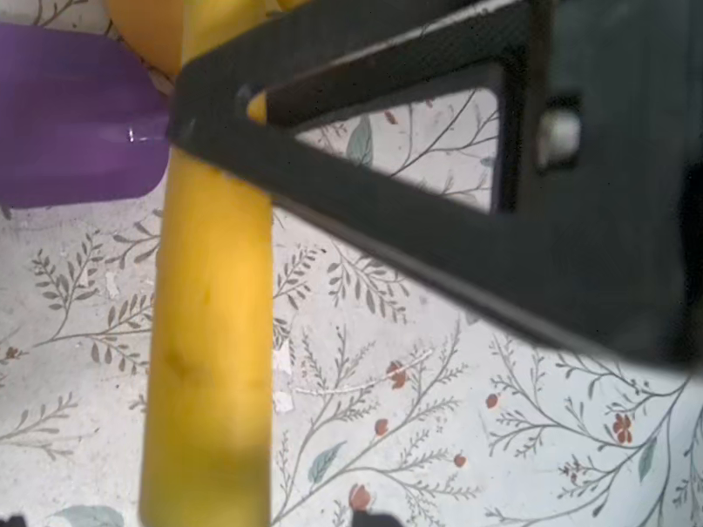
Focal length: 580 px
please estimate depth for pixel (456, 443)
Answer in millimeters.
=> 314 millimeters
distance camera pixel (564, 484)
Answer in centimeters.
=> 35.3 centimeters
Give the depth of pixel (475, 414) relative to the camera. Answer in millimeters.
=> 326 millimeters
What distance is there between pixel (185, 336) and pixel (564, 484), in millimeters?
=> 293 millimeters
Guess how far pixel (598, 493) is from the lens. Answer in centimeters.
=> 36.7 centimeters
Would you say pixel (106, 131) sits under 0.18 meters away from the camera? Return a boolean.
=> false
